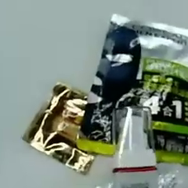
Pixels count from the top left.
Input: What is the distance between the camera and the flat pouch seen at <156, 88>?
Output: Close to 149 mm.
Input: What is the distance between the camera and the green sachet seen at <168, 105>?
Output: Close to 140 mm.
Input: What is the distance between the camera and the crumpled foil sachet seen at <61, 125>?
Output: Close to 146 mm.
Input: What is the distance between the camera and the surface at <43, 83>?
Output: Close to 170 mm.
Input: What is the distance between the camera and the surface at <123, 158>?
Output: Close to 106 mm.
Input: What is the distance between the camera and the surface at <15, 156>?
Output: Close to 140 mm.
